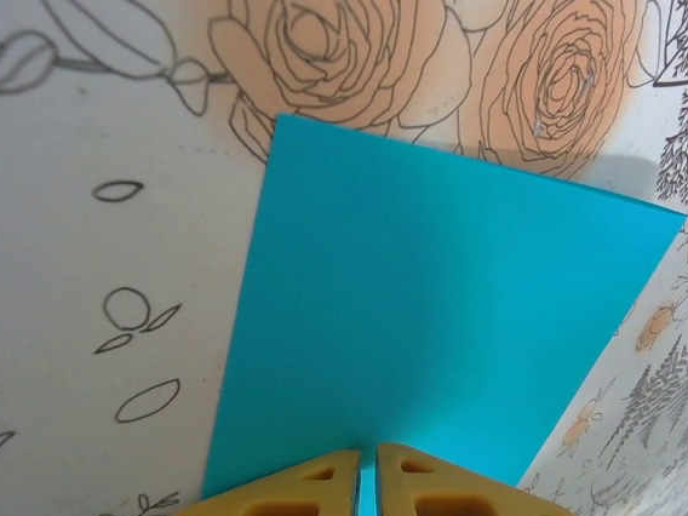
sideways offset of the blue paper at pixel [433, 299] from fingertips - 0.011 m to the right
